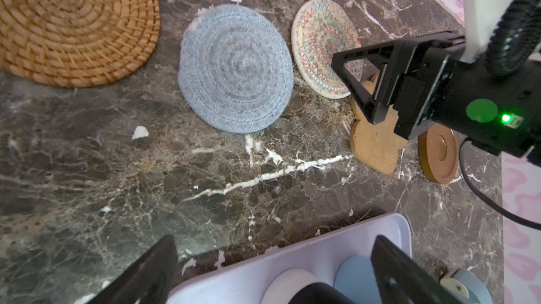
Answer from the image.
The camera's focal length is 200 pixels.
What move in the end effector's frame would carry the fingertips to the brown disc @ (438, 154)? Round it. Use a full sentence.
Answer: Move the gripper 28 cm to the right, 9 cm down and 21 cm forward.
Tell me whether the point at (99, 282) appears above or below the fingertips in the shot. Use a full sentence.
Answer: In the shot, the point at (99, 282) is below the fingertips.
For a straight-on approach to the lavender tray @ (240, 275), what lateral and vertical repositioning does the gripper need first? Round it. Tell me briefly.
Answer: About 3 cm to the left and 9 cm down.
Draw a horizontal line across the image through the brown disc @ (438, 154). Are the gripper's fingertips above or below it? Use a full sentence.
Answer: The gripper's fingertips appear below the brown disc @ (438, 154) in the image.
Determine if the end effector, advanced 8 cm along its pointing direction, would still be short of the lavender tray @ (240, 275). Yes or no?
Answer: No
